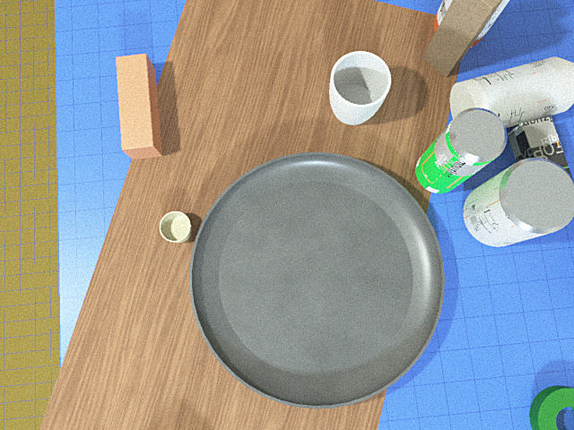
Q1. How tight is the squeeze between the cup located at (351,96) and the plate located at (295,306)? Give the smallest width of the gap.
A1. 4.2 cm

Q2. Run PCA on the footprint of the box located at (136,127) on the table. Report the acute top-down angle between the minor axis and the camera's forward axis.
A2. 83 deg

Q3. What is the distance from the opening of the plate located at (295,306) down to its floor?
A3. 2.1 cm

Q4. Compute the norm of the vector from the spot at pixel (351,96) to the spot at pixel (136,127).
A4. 25.2 cm

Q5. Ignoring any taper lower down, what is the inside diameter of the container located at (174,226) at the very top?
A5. 3.3 cm

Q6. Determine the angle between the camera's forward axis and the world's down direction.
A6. 10 deg

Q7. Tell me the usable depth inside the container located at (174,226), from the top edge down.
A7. 1.5 cm

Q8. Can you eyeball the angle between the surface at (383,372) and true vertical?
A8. 59 deg

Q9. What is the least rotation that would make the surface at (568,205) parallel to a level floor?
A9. 0 deg

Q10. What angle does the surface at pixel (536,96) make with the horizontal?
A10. 28 deg

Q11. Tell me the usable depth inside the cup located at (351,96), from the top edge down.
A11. 6.4 cm

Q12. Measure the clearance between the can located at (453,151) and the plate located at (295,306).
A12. 2.5 cm

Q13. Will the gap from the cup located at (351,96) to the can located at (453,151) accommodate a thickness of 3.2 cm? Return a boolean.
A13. True

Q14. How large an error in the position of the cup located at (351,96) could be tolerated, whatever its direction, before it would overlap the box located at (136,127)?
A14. 20.2 cm

